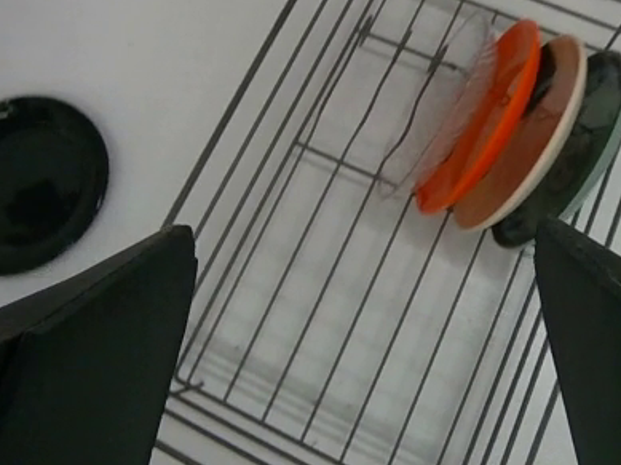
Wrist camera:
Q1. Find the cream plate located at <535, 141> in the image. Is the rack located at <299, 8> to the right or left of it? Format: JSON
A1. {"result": "left"}

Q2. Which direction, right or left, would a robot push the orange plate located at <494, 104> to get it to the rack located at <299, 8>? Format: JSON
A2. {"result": "left"}

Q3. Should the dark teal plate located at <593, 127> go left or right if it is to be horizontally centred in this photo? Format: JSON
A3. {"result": "left"}

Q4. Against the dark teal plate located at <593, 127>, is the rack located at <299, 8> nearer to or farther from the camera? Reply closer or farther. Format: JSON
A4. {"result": "farther"}

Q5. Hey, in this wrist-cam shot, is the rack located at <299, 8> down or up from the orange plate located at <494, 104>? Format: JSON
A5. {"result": "up"}

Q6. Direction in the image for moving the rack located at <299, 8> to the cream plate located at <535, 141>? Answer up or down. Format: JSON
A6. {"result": "down"}

